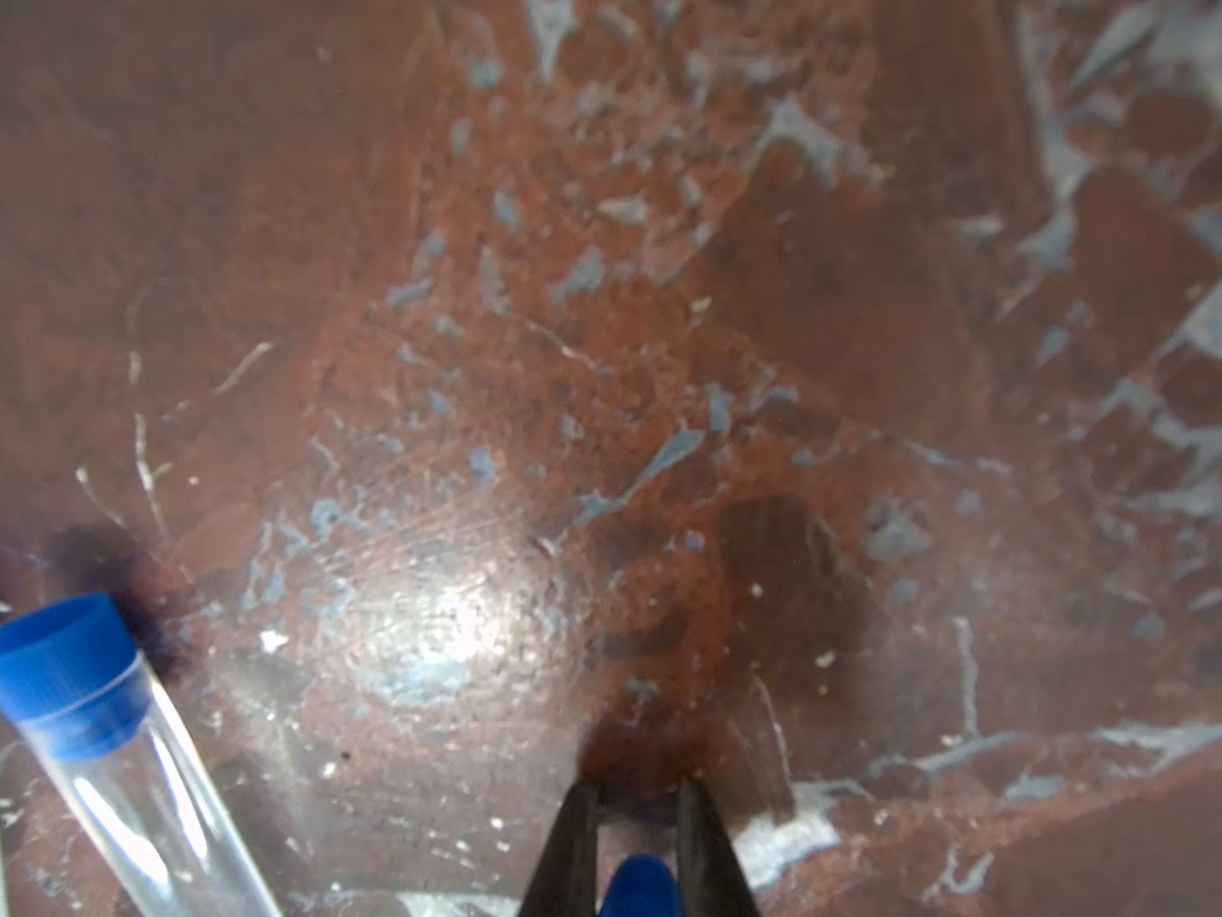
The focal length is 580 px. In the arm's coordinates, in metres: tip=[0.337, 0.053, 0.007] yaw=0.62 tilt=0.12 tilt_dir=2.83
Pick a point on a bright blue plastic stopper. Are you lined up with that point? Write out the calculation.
Bright blue plastic stopper: pixel (65, 680)
Going straight down, the gripper lands at: (636, 808)
Error right in the image ≈ -0.079 m
Error up in the image ≈ 0.028 m
Image right, in the arm's axes = (cos(yaw), sin(yaw)) = (cos(0.62), sin(0.62)) = (0.814, 0.581)
Image up, in the arm's axes = (-sin(yaw), cos(yaw)) = (-0.581, 0.814)
Move = error right · image right + error up · image up = -0.079 · (0.814, 0.581) + 0.028 · (-0.581, 0.814) = (-0.081, -0.023) m
Target = tip + move = (0.337, 0.053) + (-0.081, -0.023) = (0.256, 0.030) m
Distance to move = √((-0.081)² + (-0.023)²) = 0.084 m
Lined up (within 0.02 m)? 0.084 ≥ 0.02, so no
